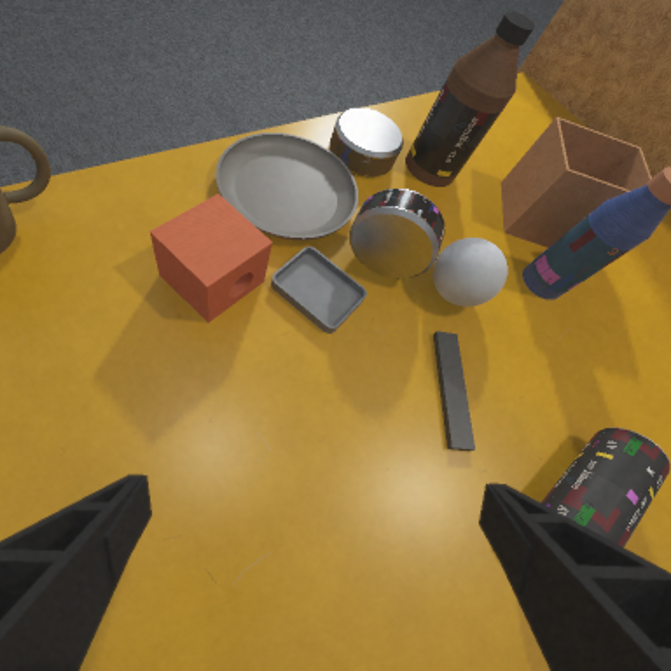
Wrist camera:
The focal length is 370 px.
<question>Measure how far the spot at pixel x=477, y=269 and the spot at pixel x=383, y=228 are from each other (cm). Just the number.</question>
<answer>9.3</answer>
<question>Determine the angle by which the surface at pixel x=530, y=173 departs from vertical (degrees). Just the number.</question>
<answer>0</answer>
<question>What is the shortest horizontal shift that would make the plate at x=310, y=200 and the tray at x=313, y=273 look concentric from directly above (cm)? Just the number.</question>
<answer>12.9</answer>
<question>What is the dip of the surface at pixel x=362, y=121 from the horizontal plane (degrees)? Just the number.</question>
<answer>0</answer>
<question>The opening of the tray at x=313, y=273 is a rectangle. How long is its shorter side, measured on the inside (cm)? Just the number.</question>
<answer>5.7</answer>
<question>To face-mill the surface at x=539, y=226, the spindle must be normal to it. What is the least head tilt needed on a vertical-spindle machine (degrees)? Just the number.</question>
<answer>90</answer>
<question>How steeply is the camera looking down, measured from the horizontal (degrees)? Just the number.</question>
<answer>58</answer>
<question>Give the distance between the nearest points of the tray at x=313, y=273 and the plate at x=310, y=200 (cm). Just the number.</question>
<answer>0.7</answer>
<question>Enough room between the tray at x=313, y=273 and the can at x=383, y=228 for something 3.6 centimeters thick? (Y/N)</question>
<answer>N.</answer>
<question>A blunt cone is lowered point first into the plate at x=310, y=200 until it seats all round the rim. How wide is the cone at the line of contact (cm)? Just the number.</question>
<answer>14.8</answer>
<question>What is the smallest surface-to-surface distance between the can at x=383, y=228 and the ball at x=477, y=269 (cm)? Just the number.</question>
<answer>0.6</answer>
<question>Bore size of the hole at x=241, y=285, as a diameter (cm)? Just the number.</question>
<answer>2.9</answer>
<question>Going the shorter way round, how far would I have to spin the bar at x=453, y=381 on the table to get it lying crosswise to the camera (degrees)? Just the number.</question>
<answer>90</answer>
